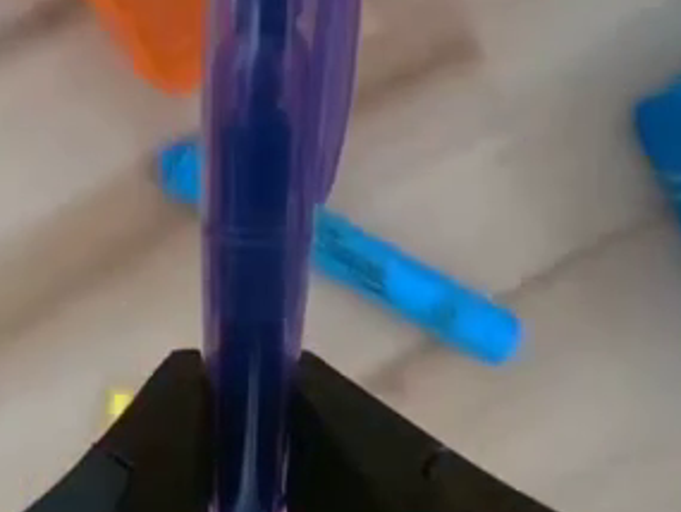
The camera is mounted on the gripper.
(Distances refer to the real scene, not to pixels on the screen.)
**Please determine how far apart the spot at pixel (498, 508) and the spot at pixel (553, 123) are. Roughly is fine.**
22 cm

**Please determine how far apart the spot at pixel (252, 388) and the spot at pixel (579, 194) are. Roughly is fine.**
21 cm

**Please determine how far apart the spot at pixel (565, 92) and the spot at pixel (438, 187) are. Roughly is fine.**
5 cm

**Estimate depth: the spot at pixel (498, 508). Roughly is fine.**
7 cm

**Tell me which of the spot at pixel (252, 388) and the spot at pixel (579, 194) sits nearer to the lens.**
the spot at pixel (252, 388)

